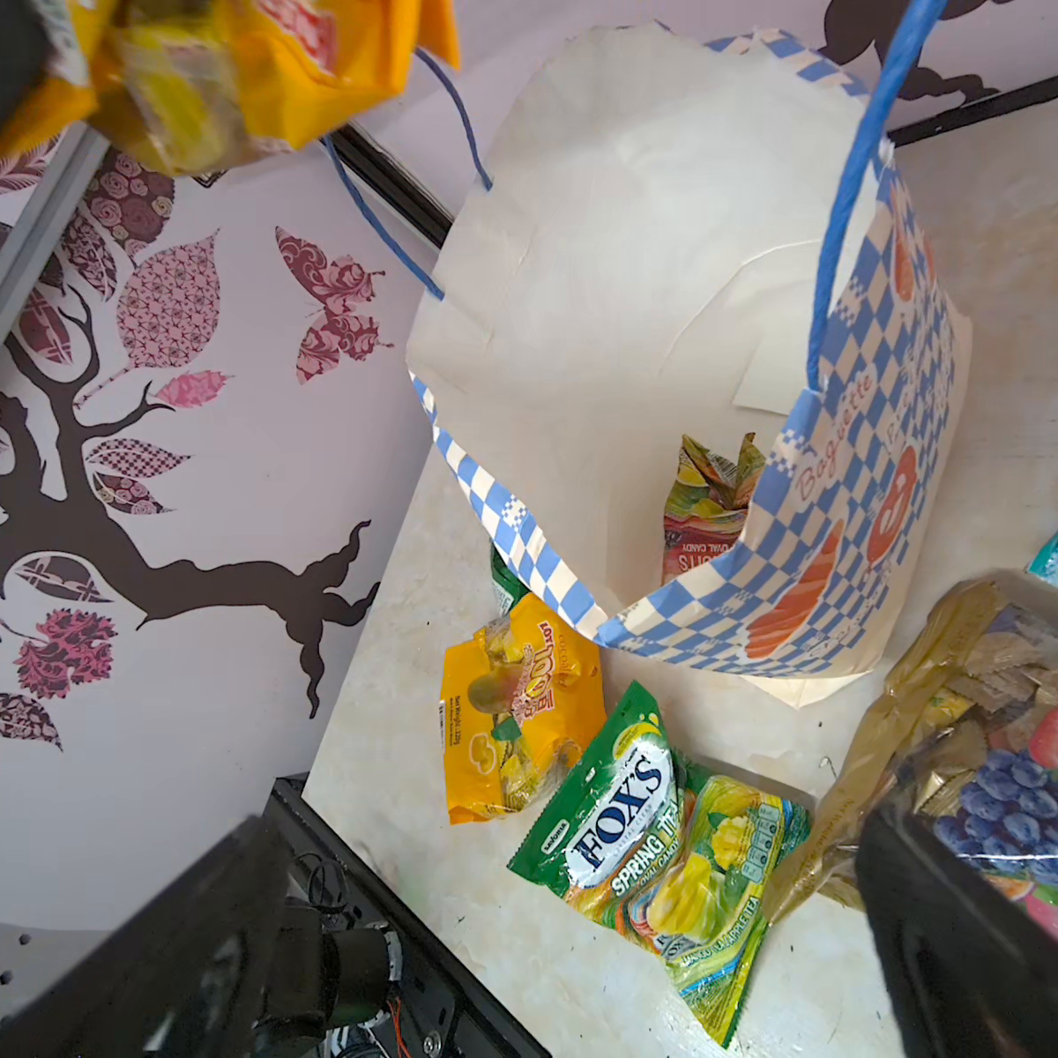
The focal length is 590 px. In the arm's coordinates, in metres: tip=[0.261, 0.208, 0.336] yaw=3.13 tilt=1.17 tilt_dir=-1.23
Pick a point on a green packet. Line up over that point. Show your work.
Green packet: pixel (656, 843)
Spot straight below the gripper: (973, 903)
Offset right in the picture ≈ -0.165 m
Offset up in the picture ≈ 0.031 m
Picture right, in the arm's axes = (cos(yaw), sin(yaw)) = (cos(3.13), sin(3.13)) = (-1.000, 0.012)
Picture up, in the arm's axes = (-sin(yaw), cos(yaw)) = (-0.012, -1.000)
Move = offset right · picture right + offset up · picture up = -0.165 · (-1.000, 0.012) + 0.031 · (-0.012, -1.000) = (0.165, -0.033) m
Target = tip + move = (0.261, 0.208) + (0.165, -0.033) = (0.426, 0.175) m
Length of the move = √(0.165² + (-0.033)²) = 0.168 m
Already lined up (within 0.02 m)? 0.168 ≥ 0.02, so no
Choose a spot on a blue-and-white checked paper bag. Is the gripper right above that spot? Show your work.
Blue-and-white checked paper bag: pixel (614, 332)
Spot straight below the gripper: (973, 903)
Offset right in the picture ≈ -0.112 m
Offset up in the picture ≈ 0.354 m
Picture right, in the arm's axes = (cos(yaw), sin(yaw)) = (cos(3.13), sin(3.13)) = (-1.000, 0.012)
Picture up, in the arm's axes = (-sin(yaw), cos(yaw)) = (-0.012, -1.000)
Move = offset right · picture right + offset up · picture up = -0.112 · (-1.000, 0.012) + 0.354 · (-0.012, -1.000) = (0.108, -0.355) m
Target = tip + move = (0.261, 0.208) + (0.108, -0.355) = (0.369, -0.147) m
Length of the move = √(0.108² + (-0.355)²) = 0.371 m
Lined up (within 0.02 m)? 0.371 ≥ 0.02, so no
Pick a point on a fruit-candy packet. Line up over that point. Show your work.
Fruit-candy packet: pixel (520, 681)
Spot straight below the gripper: (973, 903)
Offset right in the picture ≈ -0.261 m
Offset up in the picture ≈ 0.141 m
Picture right, in the arm's axes = (cos(yaw), sin(yaw)) = (cos(3.13), sin(3.13)) = (-1.000, 0.012)
Picture up, in the arm's axes = (-sin(yaw), cos(yaw)) = (-0.012, -1.000)
Move = offset right · picture right + offset up · picture up = -0.261 · (-1.000, 0.012) + 0.141 · (-0.012, -1.000) = (0.259, -0.144) m
Target = tip + move = (0.261, 0.208) + (0.259, -0.144) = (0.520, 0.064) m
Length of the move = √(0.259² + (-0.144)²) = 0.296 m
Already lined up (within 0.02 m)? 0.296 ≥ 0.02, so no
